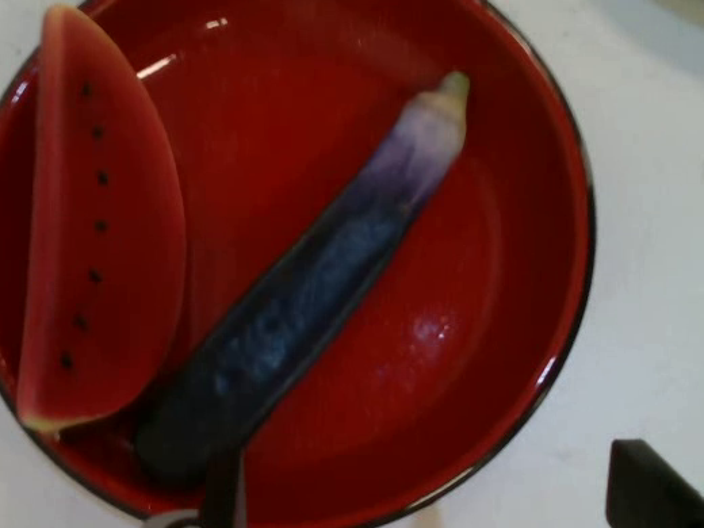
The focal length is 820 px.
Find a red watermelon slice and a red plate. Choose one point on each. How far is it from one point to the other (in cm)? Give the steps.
Red watermelon slice: at (95, 218), depth ≈ 28.5 cm
Red plate: at (489, 270), depth ≈ 33.1 cm
Gap in the image plane ≈ 15.0 cm
Depth gap = 33.1 − 28.5 = 4.6 cm
Straight-line distance = √(gap in the image plane² + depth gap²) = √(15.0² + 4.6²) = 15.7 cm
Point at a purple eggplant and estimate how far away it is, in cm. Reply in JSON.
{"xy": [298, 305], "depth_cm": 29.9}
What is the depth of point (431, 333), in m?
0.329
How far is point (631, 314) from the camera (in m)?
0.326
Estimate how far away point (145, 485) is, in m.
0.306
